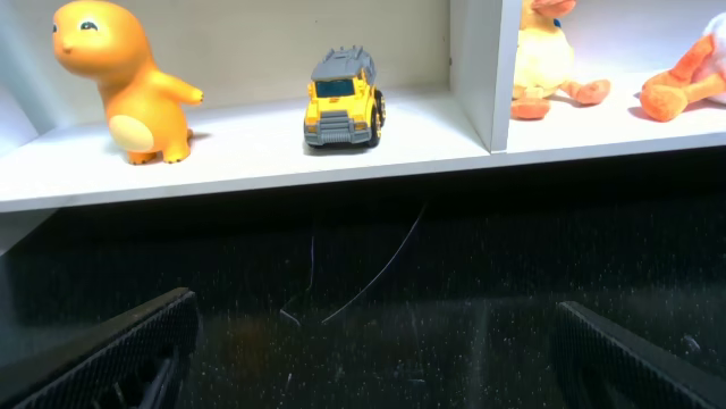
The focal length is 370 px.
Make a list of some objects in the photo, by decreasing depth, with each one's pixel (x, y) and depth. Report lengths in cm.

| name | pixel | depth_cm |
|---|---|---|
| yellow duck plush toy | [545, 58] | 31.1 |
| orange and white plush toy | [700, 74] | 28.9 |
| yellow toy truck | [345, 106] | 28.9 |
| orange dinosaur figurine | [101, 41] | 27.7 |

